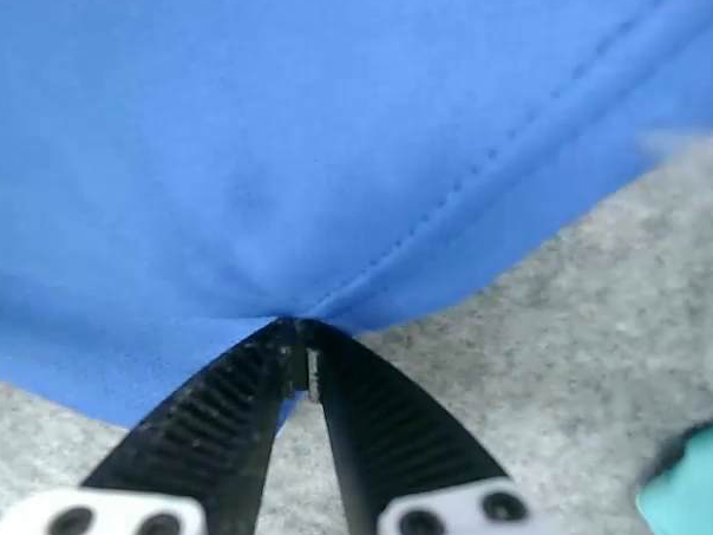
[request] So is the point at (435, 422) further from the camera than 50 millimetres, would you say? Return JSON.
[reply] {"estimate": true}
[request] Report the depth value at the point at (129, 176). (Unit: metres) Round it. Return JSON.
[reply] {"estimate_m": 0.11}
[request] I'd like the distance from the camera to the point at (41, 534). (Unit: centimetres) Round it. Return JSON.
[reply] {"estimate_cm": 7}
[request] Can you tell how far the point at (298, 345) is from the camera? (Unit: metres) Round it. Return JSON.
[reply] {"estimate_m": 0.12}
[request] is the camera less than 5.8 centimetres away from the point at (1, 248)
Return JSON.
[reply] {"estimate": false}
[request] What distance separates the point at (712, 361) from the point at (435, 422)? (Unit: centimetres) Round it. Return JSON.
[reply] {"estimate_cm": 7}
